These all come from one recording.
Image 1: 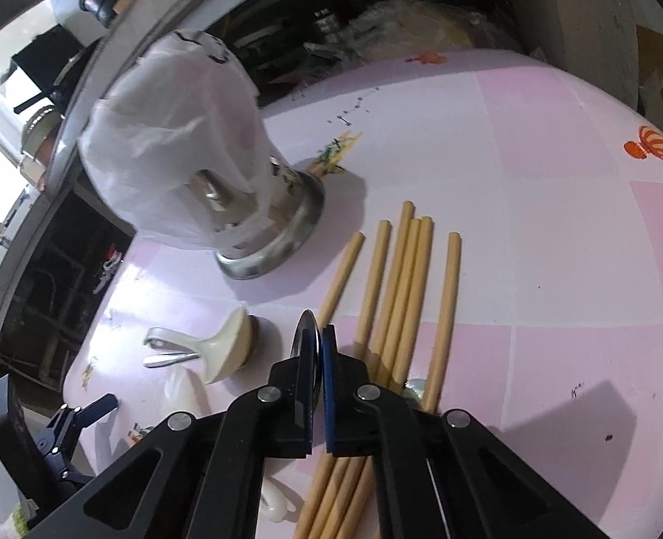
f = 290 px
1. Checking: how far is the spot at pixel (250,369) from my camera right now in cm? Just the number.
17.3
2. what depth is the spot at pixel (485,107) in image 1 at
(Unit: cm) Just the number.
20.0
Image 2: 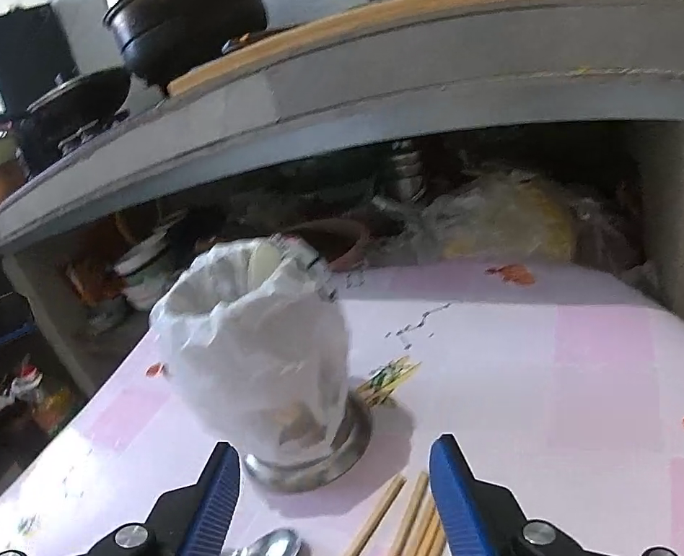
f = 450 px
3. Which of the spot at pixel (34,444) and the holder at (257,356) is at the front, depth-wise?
holder at (257,356)
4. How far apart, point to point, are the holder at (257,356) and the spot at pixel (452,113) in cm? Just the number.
28.6
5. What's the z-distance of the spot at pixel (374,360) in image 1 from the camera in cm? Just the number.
13.8
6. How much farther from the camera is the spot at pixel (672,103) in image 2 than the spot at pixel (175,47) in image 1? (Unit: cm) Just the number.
19.0
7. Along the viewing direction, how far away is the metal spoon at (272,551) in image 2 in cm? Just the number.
26.6
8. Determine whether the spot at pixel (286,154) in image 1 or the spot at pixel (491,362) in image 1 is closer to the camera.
spot at pixel (491,362) in image 1
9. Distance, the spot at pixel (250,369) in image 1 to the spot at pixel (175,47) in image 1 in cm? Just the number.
19.8
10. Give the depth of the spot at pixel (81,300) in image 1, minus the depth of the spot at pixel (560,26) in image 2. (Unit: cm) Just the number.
83.5
